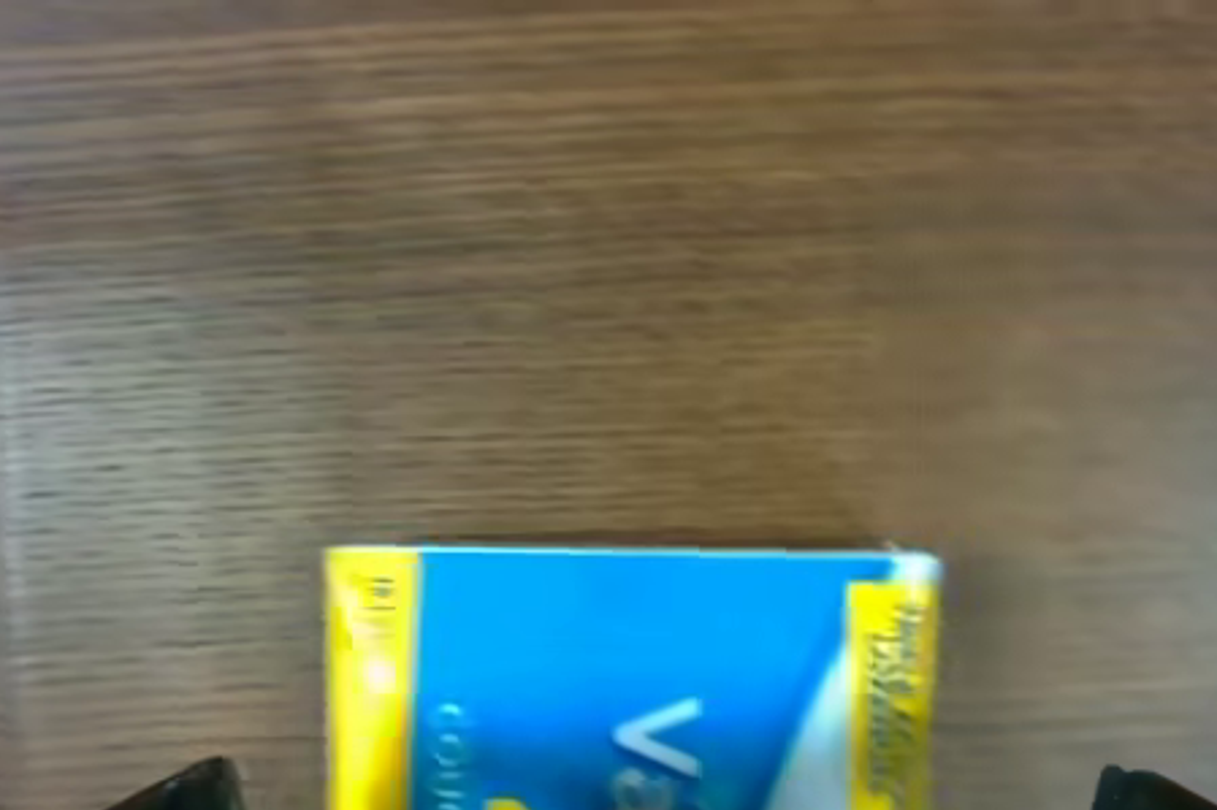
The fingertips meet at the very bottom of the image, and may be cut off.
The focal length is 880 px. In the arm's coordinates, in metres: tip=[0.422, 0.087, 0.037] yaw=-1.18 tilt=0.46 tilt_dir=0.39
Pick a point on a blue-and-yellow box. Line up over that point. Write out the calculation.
Blue-and-yellow box: at (632, 719)
Where the gripper would land: (689, 760)
Offset right in the image ~ -0.007 m
Offset up in the image ~ 0.005 m
Image right, in the arm's axes = (cos(yaw), sin(yaw)) = (cos(-1.18), sin(-1.18)) = (0.381, -0.925)
Image up, in the arm's axes = (-sin(yaw), cos(yaw)) = (0.925, 0.381)
Move = offset right * image right + offset up * image up = -0.007 * (0.381, -0.925) + 0.005 * (0.925, 0.381) = (0.002, 0.008) m
New position = tip + move = (0.422, 0.087) + (0.002, 0.008) = (0.424, 0.095) m
Distance to move = sqrt(0.002**2 + 0.008**2) = 0.008 m
Already lined up (within 0.02 m)? 0.008 < 0.02, so yes
